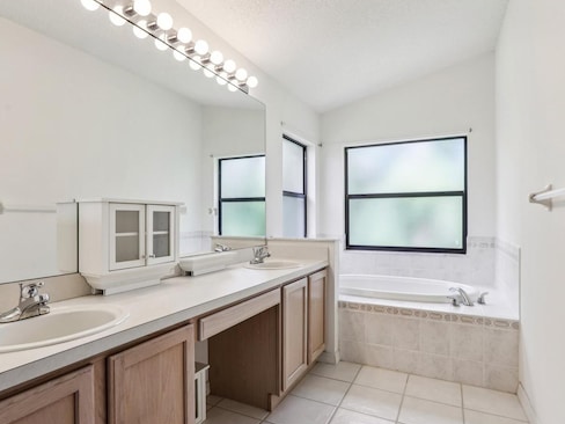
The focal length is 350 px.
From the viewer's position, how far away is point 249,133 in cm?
273

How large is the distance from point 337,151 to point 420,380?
2.57m

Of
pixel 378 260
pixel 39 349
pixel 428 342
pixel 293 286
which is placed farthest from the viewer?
pixel 378 260

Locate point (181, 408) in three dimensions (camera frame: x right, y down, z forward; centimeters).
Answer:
(-36, 70, 122)

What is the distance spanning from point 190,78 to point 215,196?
750mm

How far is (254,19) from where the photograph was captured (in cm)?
232

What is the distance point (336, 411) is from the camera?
1991mm

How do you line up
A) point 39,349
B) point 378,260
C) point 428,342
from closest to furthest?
point 39,349, point 428,342, point 378,260

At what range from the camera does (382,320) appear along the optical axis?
2.58 meters

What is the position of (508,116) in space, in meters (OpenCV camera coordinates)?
(1.66, -0.70, 2.65)

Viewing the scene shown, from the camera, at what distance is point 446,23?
9.01 feet

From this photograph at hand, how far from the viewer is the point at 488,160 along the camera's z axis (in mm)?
3462

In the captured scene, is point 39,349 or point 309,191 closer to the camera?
point 39,349

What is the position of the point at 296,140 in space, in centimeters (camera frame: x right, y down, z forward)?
(15, -76, 376)

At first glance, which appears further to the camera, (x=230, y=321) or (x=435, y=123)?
(x=435, y=123)

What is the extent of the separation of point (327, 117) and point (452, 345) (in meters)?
2.79

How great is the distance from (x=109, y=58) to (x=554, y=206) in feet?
6.81

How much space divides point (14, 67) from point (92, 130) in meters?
0.34

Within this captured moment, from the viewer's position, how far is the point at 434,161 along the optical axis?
378 cm

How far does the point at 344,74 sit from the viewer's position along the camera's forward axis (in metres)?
3.33

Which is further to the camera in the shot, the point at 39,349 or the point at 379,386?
the point at 379,386

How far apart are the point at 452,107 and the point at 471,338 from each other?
2332 mm

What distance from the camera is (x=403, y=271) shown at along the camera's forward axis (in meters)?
3.76
